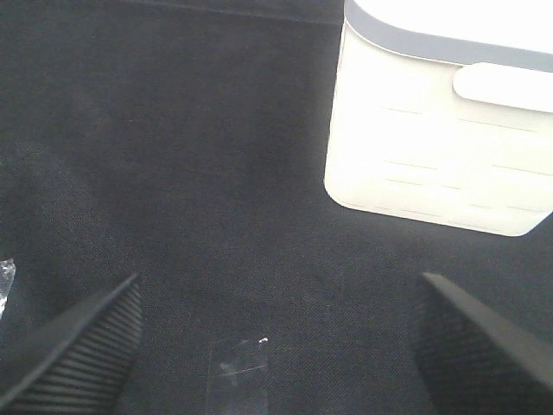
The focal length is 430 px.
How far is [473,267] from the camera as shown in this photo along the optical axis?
41.2cm

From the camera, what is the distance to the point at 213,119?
51.2 cm

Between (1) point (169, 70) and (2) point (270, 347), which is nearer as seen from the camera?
(2) point (270, 347)

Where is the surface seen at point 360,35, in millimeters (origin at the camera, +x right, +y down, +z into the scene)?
(54, -102, 281)

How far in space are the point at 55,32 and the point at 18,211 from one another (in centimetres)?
30.4

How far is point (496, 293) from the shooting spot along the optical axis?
15.60 inches

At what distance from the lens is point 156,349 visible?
34.2cm

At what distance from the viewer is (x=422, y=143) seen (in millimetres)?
339

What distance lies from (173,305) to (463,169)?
0.873 ft

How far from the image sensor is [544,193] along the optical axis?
363mm

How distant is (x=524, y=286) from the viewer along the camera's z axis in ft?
1.32

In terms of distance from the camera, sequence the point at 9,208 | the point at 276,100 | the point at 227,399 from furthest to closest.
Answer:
the point at 276,100
the point at 9,208
the point at 227,399

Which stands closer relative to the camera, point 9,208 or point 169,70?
point 9,208

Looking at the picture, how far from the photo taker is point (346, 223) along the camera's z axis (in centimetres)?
43.3

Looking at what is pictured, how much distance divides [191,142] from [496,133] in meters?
0.31

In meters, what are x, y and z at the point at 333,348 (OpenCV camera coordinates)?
(0.047, 0.127, 0.353)

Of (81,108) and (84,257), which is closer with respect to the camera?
(84,257)

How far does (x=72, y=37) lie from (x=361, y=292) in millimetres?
504

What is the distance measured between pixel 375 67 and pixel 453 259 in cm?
21.8

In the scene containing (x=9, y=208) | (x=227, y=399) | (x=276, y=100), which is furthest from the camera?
(x=276, y=100)

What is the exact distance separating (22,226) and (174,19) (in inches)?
14.88

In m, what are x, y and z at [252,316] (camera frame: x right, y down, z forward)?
(-0.020, 0.104, 0.365)

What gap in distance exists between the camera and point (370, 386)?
0.34m
